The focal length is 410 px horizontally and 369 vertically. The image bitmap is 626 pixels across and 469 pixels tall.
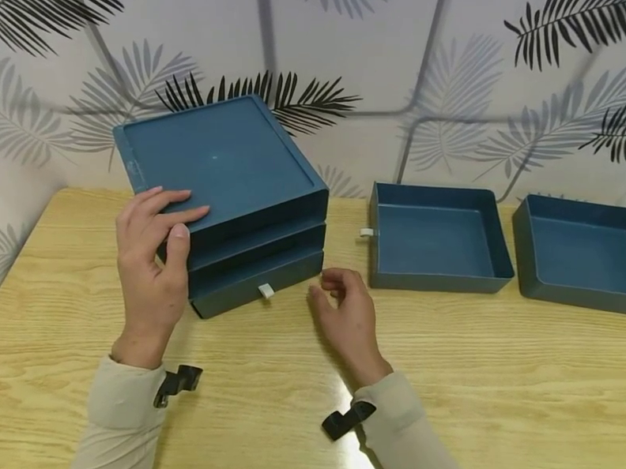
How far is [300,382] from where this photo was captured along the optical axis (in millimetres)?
535

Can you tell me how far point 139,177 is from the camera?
0.447 m

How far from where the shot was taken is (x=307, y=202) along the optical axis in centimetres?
46.8

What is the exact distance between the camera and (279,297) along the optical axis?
603 millimetres

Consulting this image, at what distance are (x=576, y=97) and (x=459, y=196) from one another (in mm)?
237

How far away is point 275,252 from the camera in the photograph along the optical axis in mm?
538

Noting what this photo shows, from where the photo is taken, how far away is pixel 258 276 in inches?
21.98

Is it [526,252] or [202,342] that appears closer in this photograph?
[202,342]

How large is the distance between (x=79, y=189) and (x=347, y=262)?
49.2 centimetres

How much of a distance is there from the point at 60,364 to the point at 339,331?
1.205 ft

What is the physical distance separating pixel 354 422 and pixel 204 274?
265 millimetres

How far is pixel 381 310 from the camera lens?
0.589m

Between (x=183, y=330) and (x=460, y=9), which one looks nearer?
(x=460, y=9)

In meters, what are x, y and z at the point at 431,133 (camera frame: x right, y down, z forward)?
(0.174, -0.165, 0.589)

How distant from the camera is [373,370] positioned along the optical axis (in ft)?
1.571

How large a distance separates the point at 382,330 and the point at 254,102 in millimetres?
381

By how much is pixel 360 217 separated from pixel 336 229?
5.0cm

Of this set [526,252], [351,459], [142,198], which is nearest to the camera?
[142,198]

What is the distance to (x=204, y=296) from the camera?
21.34 inches

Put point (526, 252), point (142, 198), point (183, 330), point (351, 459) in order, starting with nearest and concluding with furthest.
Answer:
1. point (142, 198)
2. point (351, 459)
3. point (183, 330)
4. point (526, 252)

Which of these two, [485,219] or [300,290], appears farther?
[485,219]

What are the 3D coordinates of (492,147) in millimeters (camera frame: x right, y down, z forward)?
(272, -146, 601)

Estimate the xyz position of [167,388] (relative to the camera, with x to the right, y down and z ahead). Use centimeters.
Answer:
(-14.2, 16.8, 41.3)
